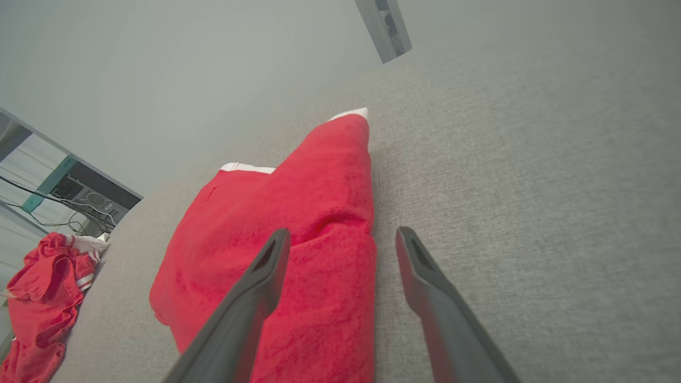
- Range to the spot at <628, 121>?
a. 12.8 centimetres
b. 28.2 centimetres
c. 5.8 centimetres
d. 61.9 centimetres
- a
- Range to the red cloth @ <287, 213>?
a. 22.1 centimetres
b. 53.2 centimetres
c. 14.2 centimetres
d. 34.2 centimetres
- c
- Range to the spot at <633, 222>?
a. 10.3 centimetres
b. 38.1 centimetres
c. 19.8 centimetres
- a
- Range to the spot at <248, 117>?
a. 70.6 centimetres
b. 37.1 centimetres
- a
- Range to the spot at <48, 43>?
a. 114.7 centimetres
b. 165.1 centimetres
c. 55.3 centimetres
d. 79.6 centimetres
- c
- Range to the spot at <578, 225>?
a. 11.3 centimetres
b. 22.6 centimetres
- a
